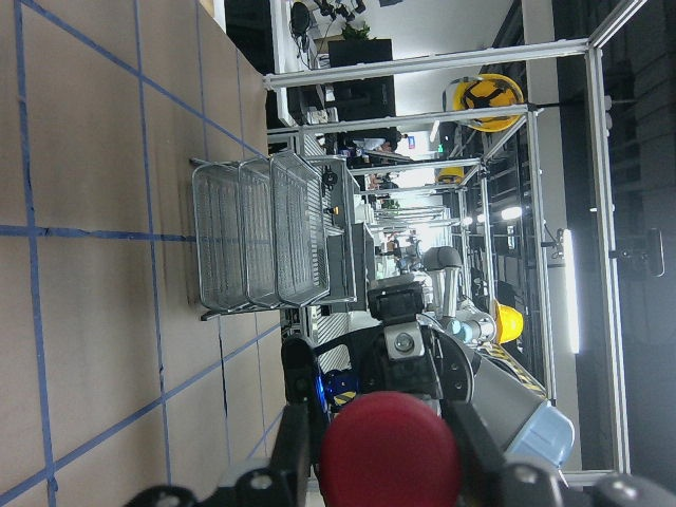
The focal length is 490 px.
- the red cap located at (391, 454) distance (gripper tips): 2.2 cm
